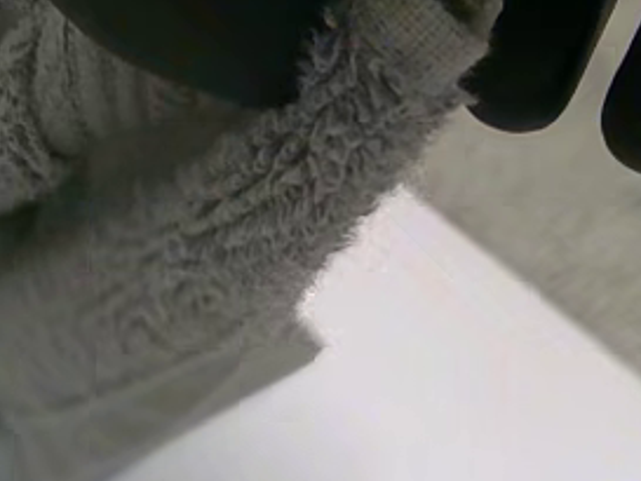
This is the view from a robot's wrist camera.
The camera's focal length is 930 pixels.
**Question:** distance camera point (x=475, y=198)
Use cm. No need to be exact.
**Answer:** 71

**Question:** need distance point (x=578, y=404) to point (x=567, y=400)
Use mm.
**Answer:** 12

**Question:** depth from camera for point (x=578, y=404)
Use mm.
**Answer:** 593

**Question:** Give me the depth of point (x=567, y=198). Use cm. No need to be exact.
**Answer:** 68

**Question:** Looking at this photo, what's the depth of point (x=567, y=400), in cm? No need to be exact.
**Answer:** 59

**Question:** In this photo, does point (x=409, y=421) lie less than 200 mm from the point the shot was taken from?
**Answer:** No.

